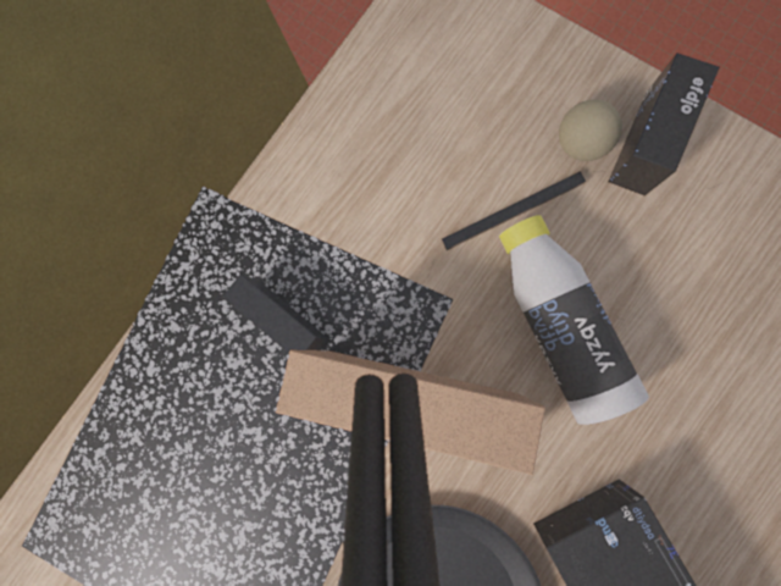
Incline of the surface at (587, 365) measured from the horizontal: 17°
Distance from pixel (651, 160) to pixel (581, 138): 0.04 m
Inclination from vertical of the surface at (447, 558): 90°
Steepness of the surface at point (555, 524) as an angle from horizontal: 90°
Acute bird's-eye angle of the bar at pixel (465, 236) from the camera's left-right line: 25°
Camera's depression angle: 80°
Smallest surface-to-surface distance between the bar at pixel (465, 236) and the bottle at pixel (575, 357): 0.01 m
